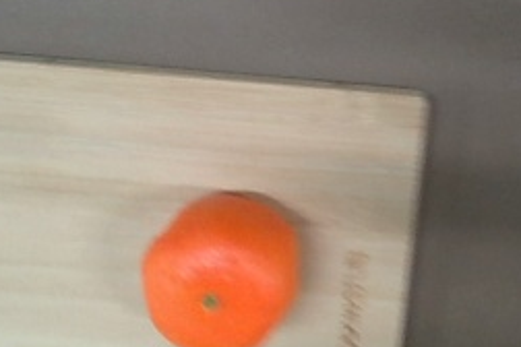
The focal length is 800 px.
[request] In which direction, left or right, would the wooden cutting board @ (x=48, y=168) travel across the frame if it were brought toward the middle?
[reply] right
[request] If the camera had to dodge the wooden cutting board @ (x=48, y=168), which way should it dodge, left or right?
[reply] right
